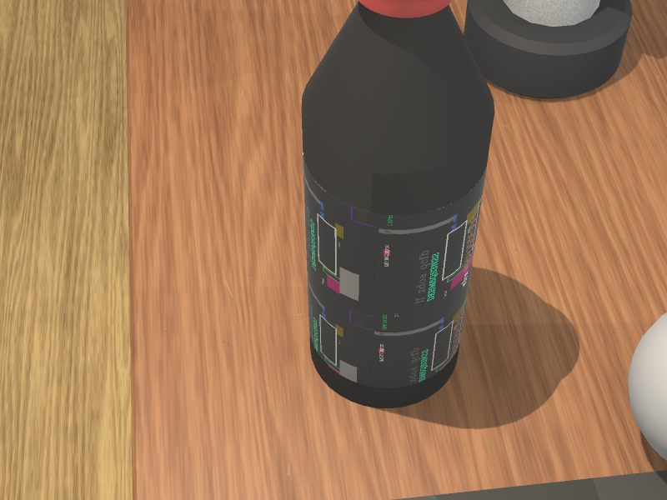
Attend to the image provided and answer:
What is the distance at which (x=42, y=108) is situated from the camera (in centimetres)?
187.1

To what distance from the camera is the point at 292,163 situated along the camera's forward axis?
1.651ft

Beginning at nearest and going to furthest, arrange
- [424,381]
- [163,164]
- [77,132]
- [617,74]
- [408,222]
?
[408,222], [424,381], [163,164], [617,74], [77,132]

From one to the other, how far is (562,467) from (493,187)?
0.147m

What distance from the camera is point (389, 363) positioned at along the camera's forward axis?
1.281 ft

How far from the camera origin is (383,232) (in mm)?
334

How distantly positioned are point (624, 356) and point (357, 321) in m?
0.125

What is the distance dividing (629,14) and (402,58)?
268 mm

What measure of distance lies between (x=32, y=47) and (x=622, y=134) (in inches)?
65.50

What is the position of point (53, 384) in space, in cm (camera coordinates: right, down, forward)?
(-39.8, 19.2, 149.2)

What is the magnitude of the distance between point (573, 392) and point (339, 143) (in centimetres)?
16.5

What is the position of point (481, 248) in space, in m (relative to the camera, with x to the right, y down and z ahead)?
(0.066, -0.001, 0.468)

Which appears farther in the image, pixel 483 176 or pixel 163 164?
pixel 163 164

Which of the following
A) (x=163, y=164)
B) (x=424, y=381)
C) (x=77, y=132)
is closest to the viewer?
(x=424, y=381)

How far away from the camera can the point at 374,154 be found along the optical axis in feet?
1.024

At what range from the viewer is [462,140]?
0.316 meters

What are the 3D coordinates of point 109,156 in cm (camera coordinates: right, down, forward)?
(-38.3, -16.0, 179.2)

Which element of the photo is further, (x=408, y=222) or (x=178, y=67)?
(x=178, y=67)

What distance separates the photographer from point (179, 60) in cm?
55.4

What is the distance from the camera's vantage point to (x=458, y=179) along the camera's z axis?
32.5 cm

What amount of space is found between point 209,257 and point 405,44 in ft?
0.637

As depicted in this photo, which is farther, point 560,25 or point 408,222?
point 560,25

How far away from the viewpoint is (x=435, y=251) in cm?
34.5
